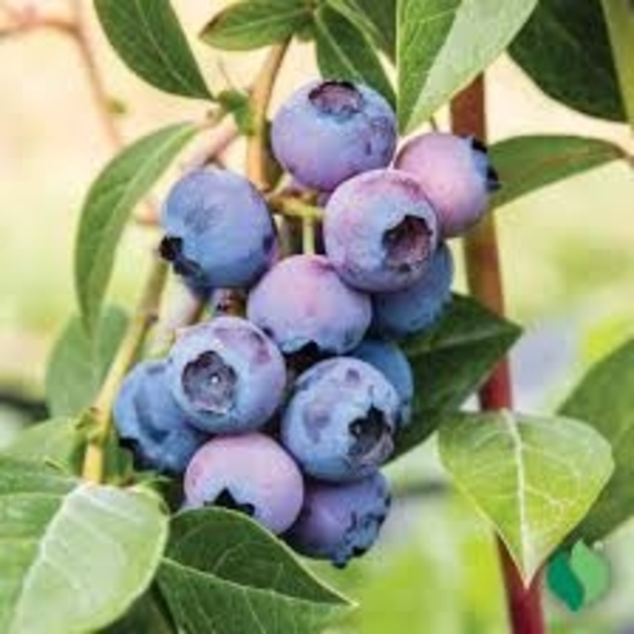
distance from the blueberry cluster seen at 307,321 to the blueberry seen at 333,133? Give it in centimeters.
Close to 2.4 centimeters.
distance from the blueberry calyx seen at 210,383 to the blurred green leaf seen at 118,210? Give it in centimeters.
Close to 6.0 centimeters.
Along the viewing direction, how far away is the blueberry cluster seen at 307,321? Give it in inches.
About 16.0 inches from the camera.
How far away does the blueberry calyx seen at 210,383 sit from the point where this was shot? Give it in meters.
The depth is 0.404 meters.
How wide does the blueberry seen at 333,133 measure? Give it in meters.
I'd estimate 0.016 meters.
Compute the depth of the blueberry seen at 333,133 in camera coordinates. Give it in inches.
16.1 inches from the camera.
